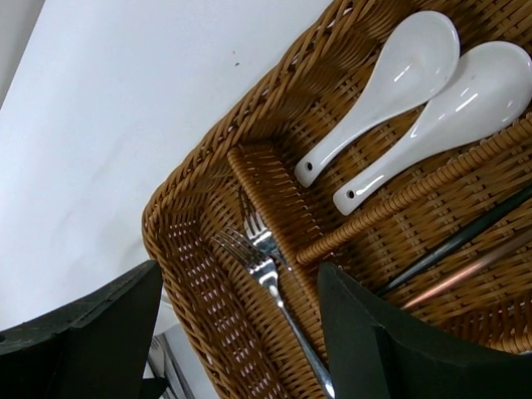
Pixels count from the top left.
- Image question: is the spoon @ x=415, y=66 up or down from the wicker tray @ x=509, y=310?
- Up
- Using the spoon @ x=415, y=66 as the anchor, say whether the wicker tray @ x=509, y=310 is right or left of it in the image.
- Right
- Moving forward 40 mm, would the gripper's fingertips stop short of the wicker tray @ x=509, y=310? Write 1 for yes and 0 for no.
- 0
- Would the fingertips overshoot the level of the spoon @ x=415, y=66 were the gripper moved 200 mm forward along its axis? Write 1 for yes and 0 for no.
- 1
